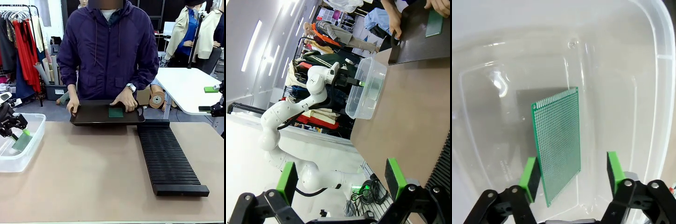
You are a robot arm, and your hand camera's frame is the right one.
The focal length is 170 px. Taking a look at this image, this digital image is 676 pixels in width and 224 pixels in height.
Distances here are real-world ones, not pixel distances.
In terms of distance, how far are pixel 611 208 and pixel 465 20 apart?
0.608 feet

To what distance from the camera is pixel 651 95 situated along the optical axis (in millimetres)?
138

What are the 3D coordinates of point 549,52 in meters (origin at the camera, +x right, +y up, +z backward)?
(-0.015, 0.062, -0.169)

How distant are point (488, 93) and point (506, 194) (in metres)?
0.097

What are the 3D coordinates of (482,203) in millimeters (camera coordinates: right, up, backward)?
(-52, -57, -87)

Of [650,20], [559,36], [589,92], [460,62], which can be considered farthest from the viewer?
[589,92]

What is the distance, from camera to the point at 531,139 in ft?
0.608

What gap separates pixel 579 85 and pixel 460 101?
13.0 cm

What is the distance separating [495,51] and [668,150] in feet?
1.378

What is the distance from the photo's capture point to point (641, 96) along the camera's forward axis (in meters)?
0.148

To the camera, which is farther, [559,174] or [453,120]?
[559,174]

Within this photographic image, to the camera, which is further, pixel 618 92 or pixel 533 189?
pixel 618 92

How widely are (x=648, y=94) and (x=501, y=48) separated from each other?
14.4cm

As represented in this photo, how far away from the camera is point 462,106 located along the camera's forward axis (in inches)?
5.64

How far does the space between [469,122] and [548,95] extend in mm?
87

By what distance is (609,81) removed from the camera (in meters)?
0.181

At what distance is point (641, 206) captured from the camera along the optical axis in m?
0.090

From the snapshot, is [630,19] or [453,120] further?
[453,120]

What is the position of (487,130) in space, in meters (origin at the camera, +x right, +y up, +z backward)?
(-0.079, -0.018, -0.160)

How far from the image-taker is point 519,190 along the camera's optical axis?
0.099 m

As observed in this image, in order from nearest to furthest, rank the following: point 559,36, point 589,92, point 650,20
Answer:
point 650,20
point 559,36
point 589,92

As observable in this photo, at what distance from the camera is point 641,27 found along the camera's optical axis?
118 millimetres

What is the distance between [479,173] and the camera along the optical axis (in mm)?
166
